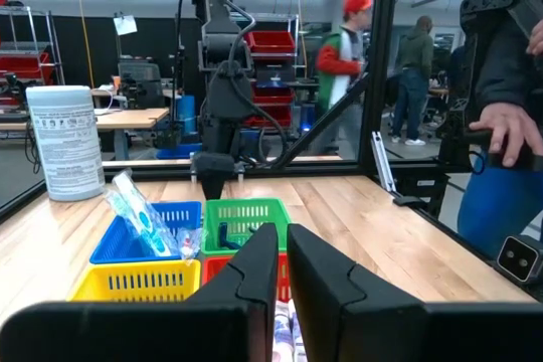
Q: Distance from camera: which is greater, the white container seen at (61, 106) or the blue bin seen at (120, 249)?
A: The white container.
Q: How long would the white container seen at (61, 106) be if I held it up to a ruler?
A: 21.2 cm.
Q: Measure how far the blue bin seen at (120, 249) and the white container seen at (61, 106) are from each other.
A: 33.8 cm.
